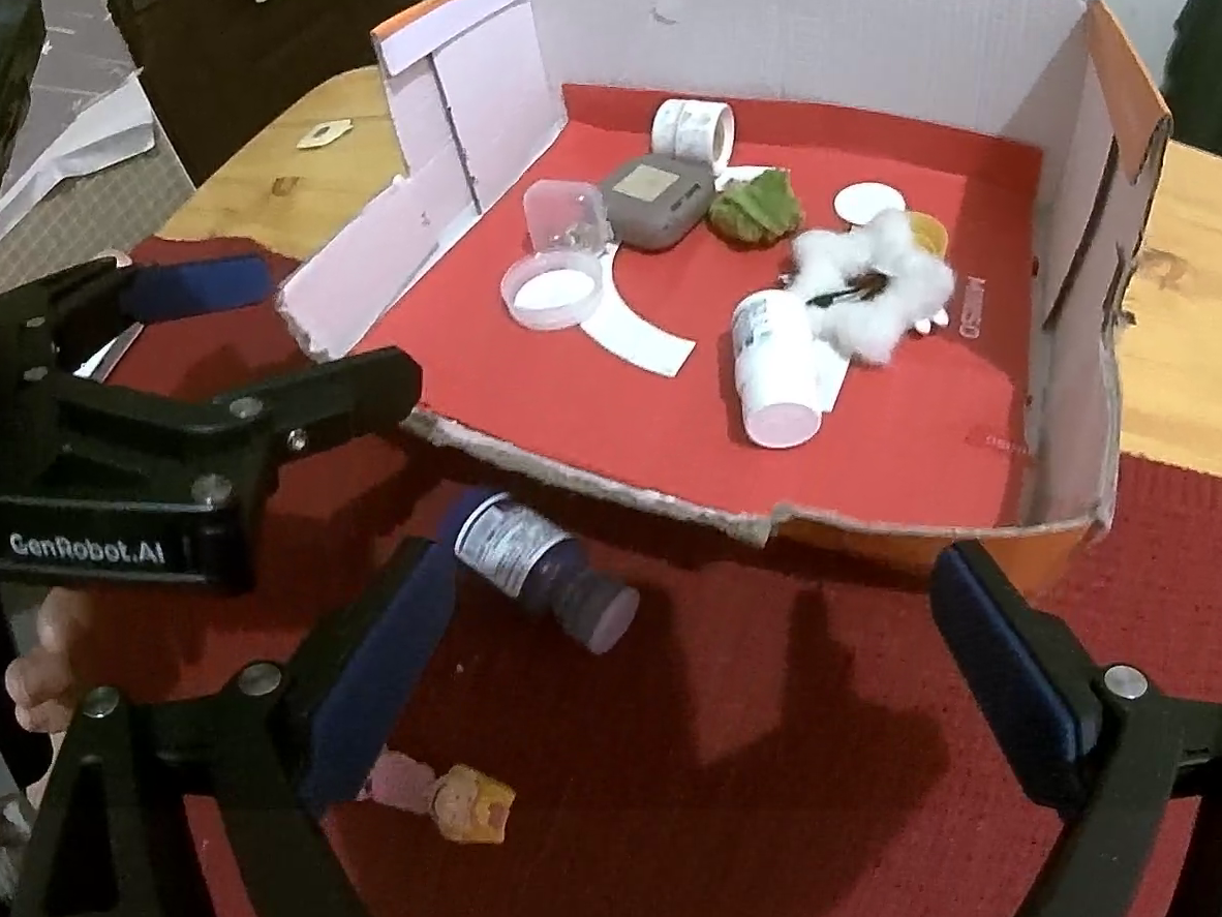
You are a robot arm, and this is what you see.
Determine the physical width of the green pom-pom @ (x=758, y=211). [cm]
3.6

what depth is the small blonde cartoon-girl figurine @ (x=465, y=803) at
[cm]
12.6

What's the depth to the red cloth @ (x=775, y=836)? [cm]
12.8

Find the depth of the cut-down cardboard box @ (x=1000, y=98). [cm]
24.0

